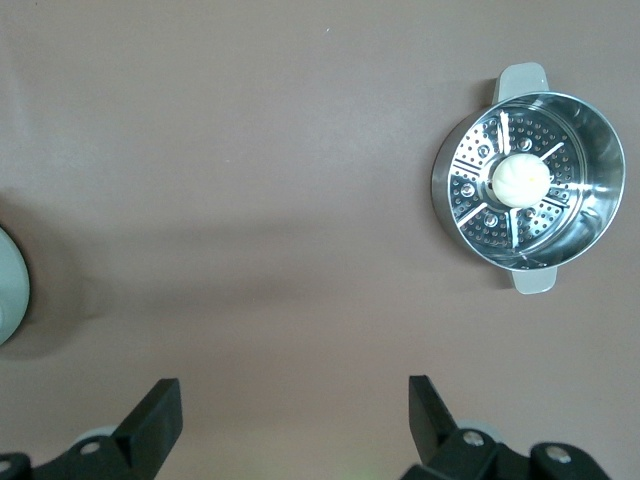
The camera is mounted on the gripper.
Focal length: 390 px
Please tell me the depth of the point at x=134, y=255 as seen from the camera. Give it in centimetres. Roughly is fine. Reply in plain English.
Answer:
The point at x=134, y=255 sits about 60 centimetres away.
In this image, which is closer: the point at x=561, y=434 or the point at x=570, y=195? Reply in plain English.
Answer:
The point at x=570, y=195, I think.
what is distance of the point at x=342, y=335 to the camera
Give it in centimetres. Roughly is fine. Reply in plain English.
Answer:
Roughly 63 centimetres.
